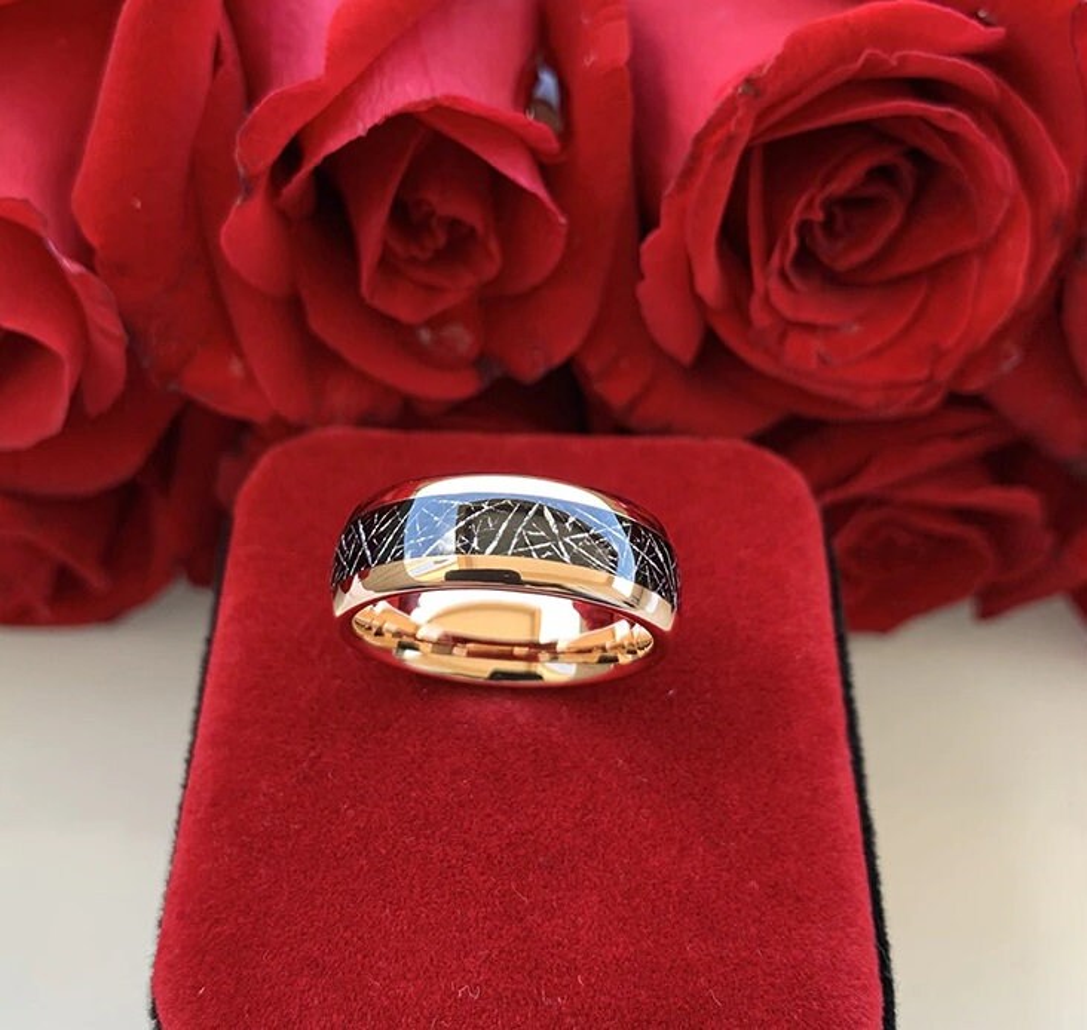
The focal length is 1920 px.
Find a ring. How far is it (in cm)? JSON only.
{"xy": [507, 582], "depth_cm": 12.4}
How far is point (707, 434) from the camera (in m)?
0.154
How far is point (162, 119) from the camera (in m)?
0.129
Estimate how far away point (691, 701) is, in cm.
13.8
